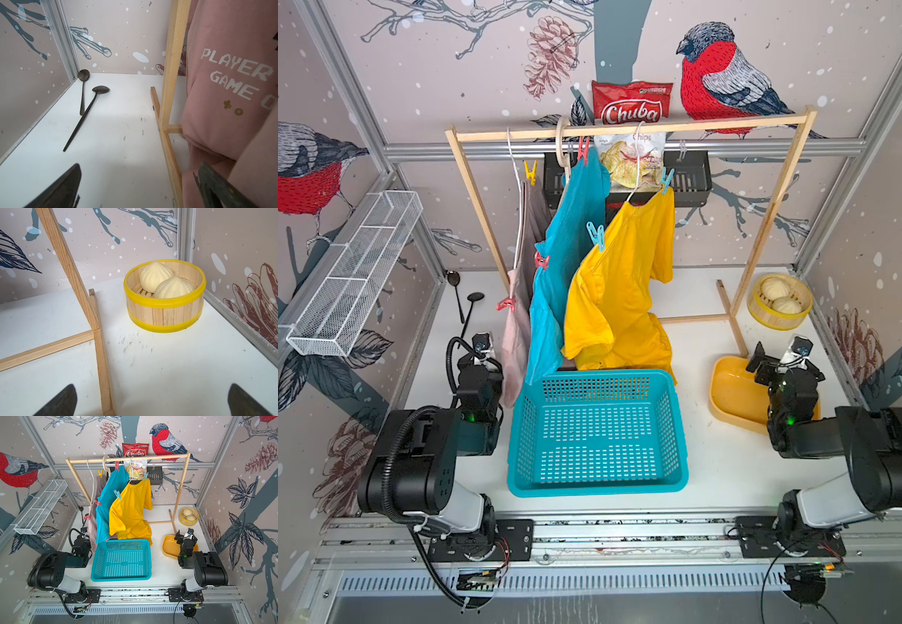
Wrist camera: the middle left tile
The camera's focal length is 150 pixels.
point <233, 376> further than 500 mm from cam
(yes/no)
no
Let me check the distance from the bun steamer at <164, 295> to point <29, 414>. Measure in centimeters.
I'd say 23.9 cm.
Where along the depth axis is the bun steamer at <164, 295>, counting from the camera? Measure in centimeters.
Estimated at 26.0 cm.
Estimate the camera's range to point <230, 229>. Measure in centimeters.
That's 30.1 cm.
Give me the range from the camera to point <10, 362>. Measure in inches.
Roughly 10.3 in from the viewpoint.
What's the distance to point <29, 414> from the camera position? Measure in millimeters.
Approximately 207 mm.
